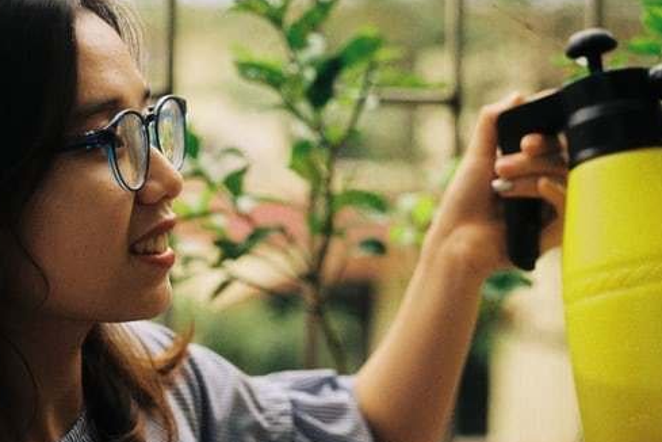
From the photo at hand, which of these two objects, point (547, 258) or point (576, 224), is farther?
point (547, 258)

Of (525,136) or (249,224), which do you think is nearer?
(525,136)

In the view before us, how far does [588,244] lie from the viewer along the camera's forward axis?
721 mm

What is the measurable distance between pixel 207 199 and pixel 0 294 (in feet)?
1.57

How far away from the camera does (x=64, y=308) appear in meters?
0.78

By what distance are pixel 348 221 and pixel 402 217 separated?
92 millimetres

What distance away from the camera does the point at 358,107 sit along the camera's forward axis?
4.05ft

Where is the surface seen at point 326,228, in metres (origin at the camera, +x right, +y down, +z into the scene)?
(0.00, 0.01, 1.28)

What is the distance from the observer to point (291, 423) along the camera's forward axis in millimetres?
1006

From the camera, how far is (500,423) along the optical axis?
482cm

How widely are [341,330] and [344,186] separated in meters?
0.28

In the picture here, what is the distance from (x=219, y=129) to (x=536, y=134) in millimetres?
1069

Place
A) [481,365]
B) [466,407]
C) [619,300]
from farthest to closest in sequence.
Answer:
[481,365], [466,407], [619,300]

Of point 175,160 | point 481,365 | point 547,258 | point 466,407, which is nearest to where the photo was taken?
point 175,160

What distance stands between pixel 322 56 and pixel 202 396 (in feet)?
1.30

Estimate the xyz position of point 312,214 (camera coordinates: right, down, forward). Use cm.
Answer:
(-2, -1, 129)

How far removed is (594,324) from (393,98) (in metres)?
0.67

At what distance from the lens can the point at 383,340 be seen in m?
1.01

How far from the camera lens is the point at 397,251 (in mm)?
1532

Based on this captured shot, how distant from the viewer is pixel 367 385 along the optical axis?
1022 mm

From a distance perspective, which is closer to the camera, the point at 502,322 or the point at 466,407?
the point at 466,407

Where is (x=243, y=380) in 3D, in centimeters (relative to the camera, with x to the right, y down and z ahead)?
(-8, 15, 103)

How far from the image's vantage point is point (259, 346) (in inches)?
191
